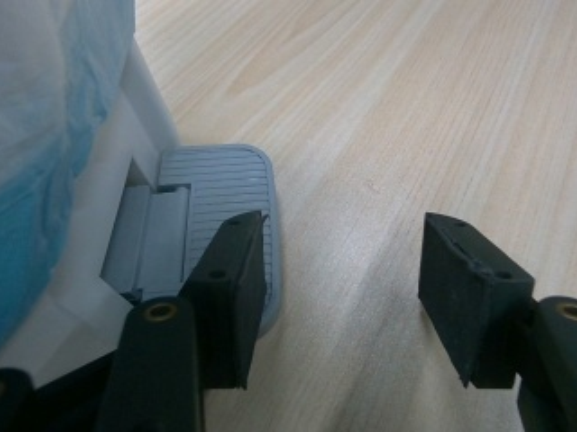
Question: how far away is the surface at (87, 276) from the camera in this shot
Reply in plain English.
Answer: The depth at the surface at (87, 276) is 93 millimeters.

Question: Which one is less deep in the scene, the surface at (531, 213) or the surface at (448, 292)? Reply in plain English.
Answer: For the surface at (531, 213) versus the surface at (448, 292), closer to the camera is the surface at (448, 292).

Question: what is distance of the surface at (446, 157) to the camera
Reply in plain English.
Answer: The camera sees the surface at (446, 157) at a depth of 145 millimeters.

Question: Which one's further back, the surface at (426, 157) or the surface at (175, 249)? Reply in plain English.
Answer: When the surface at (426, 157) and the surface at (175, 249) are compared by camera distance, the farther is the surface at (426, 157).

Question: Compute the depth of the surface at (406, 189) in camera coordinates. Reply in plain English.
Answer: The distance between the lens and the surface at (406, 189) is 139 millimeters.

